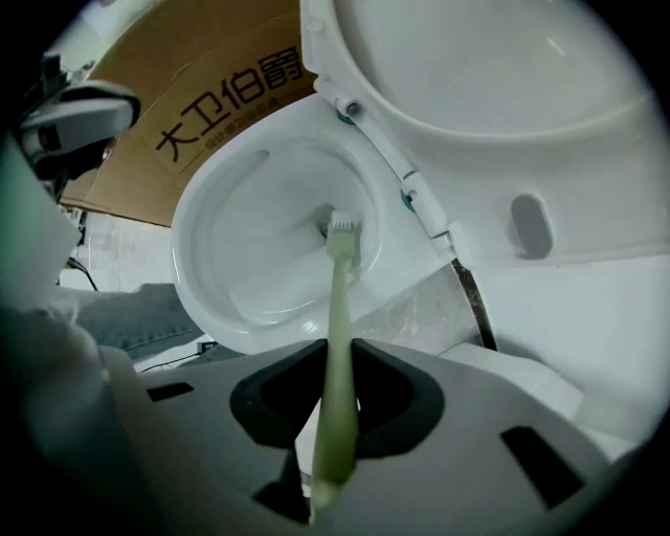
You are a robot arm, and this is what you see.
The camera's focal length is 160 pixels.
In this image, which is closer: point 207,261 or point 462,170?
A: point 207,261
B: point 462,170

B

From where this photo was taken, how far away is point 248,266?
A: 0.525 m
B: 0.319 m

B

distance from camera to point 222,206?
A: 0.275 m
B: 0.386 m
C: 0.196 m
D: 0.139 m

A

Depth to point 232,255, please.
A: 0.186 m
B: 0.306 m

B

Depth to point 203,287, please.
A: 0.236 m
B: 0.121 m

A

